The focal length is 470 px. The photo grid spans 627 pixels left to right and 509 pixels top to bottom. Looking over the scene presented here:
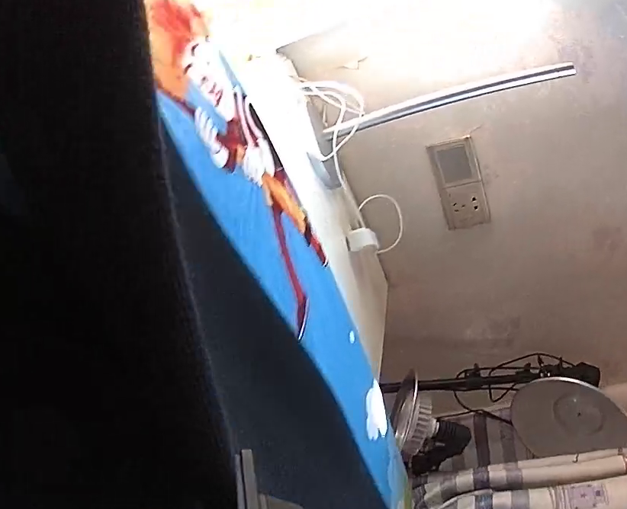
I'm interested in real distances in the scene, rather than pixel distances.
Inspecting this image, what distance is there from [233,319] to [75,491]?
128 millimetres

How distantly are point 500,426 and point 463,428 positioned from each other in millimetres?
183

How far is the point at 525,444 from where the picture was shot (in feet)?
2.92

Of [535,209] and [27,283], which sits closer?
[27,283]

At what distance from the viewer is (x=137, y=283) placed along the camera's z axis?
3.74 inches

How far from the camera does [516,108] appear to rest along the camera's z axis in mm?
791

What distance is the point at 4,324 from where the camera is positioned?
0.12 m

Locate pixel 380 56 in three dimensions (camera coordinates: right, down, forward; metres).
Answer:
(0.131, -0.360, 0.793)

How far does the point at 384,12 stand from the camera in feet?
2.45

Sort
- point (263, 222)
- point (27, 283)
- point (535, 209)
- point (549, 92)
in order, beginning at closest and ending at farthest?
point (27, 283), point (263, 222), point (549, 92), point (535, 209)

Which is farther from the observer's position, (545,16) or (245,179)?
(545,16)

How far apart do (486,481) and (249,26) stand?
808mm

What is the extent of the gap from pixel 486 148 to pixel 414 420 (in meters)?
0.51

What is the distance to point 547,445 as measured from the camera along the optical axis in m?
0.87

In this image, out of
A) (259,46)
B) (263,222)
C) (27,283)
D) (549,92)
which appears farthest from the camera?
(549,92)

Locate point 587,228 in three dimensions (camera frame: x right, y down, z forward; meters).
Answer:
(0.573, -0.081, 0.863)

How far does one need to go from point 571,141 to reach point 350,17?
45.8 cm

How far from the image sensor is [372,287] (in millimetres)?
849

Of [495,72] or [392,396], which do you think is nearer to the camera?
[495,72]

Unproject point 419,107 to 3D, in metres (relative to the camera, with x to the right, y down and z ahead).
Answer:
(0.184, -0.251, 0.757)

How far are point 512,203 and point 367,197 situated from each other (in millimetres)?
294

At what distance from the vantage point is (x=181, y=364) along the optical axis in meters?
0.10

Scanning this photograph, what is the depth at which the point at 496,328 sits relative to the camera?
1011 mm
